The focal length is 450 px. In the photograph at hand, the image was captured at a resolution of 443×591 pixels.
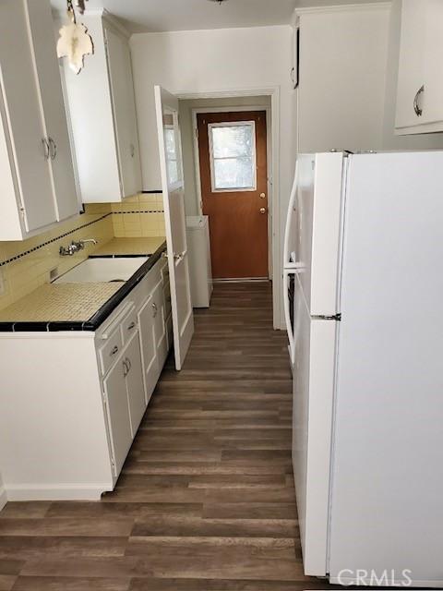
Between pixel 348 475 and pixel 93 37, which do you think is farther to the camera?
pixel 93 37

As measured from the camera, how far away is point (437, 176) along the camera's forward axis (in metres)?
1.28

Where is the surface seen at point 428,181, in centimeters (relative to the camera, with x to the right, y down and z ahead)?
(60, -33, 129)

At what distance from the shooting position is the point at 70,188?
2434 millimetres

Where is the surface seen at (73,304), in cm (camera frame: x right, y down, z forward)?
(-74, 4, 223)

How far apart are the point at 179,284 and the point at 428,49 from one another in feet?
7.41

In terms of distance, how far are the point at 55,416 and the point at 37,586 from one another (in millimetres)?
681

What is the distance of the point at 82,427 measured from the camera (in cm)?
212

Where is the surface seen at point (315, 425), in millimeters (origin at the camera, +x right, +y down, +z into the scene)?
(321, 444, 1529)

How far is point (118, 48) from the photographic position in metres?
3.30

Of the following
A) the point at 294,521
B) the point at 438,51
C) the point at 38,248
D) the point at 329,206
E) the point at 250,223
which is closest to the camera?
the point at 329,206

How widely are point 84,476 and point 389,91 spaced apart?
10.4 feet

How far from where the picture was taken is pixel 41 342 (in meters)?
2.02

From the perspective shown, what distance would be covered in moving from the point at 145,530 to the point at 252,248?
404 cm

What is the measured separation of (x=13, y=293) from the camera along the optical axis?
2.31 meters

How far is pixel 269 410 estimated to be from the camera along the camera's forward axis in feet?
9.52

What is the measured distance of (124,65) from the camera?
3.43m

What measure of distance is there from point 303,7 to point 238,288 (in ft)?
9.94

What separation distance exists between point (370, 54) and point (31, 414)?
325 centimetres

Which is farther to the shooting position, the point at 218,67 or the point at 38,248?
the point at 218,67

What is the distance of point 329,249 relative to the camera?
1.37 m

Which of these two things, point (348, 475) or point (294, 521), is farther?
point (294, 521)

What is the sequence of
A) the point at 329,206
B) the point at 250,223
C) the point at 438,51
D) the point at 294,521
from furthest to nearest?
the point at 250,223 > the point at 294,521 > the point at 438,51 > the point at 329,206
